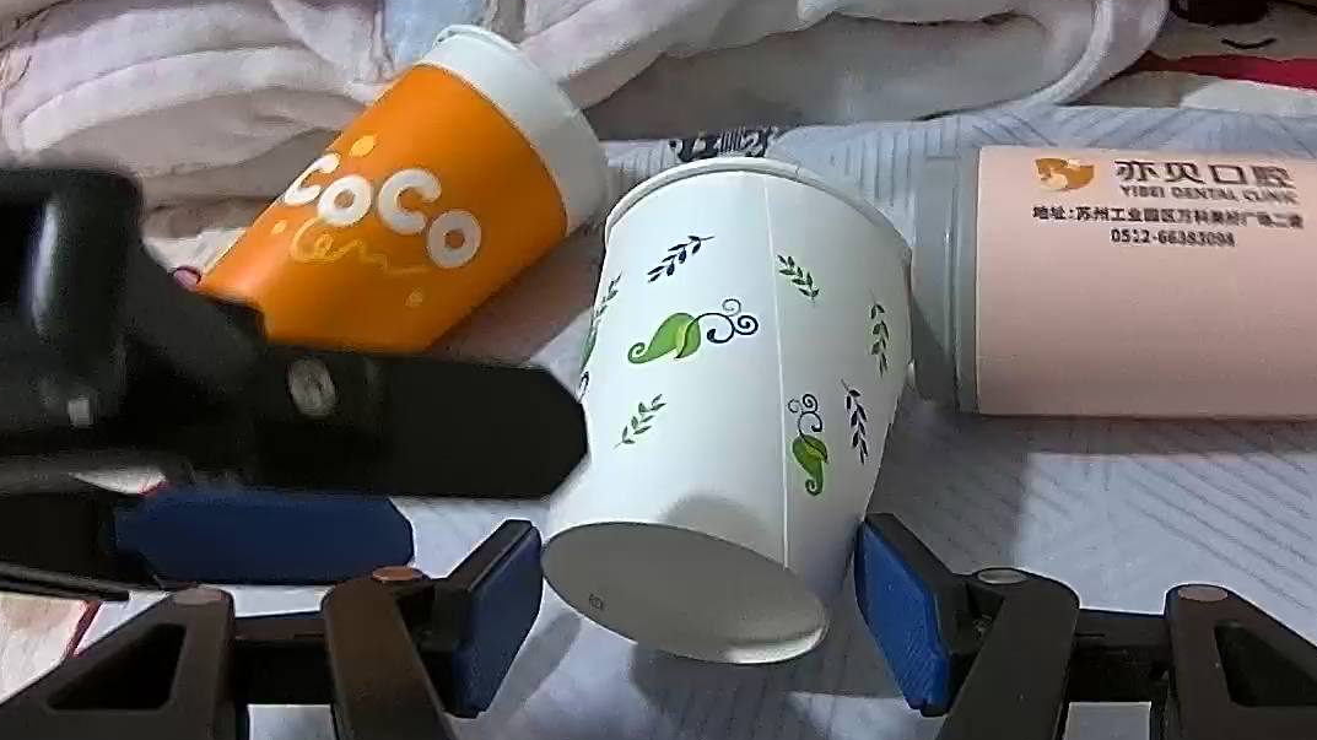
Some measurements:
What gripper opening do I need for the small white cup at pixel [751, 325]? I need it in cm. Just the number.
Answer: 4.9
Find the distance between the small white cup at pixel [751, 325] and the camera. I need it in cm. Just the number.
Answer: 13.9
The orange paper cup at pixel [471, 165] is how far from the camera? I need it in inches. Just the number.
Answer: 10.1
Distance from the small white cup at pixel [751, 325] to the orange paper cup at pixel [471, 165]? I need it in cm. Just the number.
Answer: 14.7
